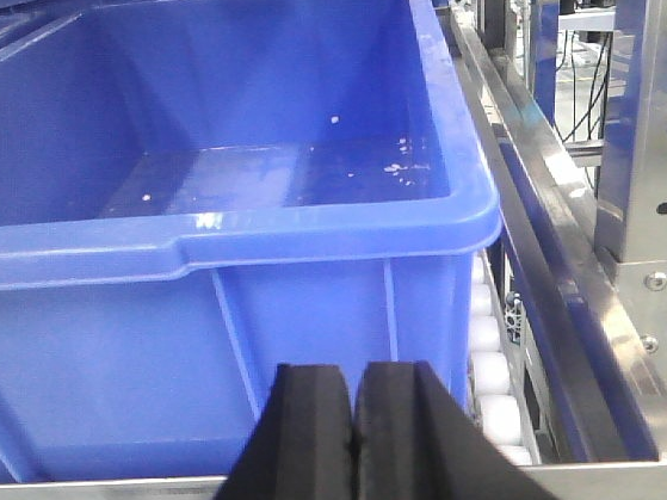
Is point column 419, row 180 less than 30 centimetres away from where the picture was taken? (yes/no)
No.
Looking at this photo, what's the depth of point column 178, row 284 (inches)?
Relative to the camera, point column 178, row 284 sits at a depth of 9.6 inches.
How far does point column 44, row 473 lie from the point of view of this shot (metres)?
From the lens, point column 44, row 473 is about 0.322 metres away.
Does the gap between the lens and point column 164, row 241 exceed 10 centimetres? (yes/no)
Yes.
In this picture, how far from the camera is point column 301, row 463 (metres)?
The z-distance from the camera to point column 301, row 463 is 0.084 metres.
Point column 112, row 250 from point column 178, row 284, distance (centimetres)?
A string stretched from point column 112, row 250 to point column 178, row 284 would measure 3.8 centimetres.
